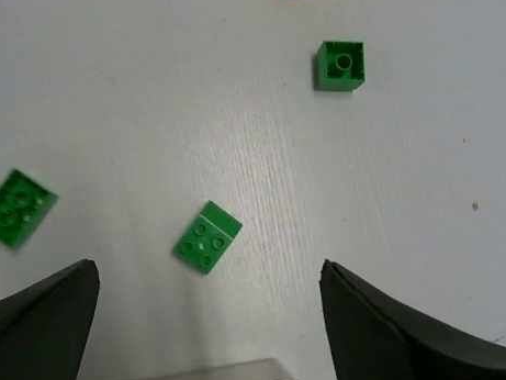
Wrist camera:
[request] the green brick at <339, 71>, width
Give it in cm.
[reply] 3.6 centimeters
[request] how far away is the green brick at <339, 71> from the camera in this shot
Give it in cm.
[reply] Roughly 32.7 centimeters.
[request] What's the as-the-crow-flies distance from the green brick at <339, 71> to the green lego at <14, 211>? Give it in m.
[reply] Approximately 0.260 meters.
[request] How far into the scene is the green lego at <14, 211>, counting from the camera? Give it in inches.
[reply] Roughly 11.8 inches from the viewpoint.
